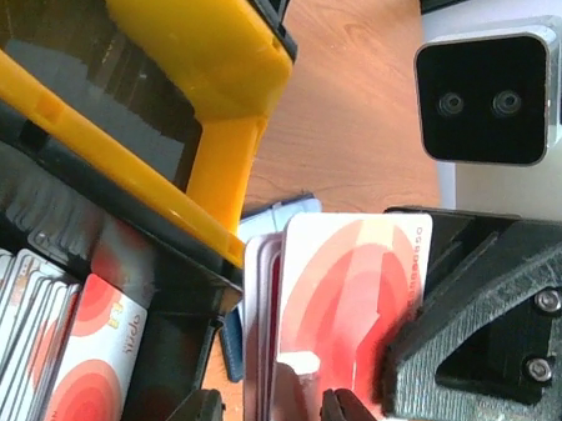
Distance from camera: which is greater, the point at [331, 331] or the point at [511, 188]? -> The point at [511, 188]
Please report the distance between the lens and the point at [202, 331]. -> ~0.231 meters
I want to know how far the point at [511, 188] is from the point at [99, 70]. -> ~0.181 meters
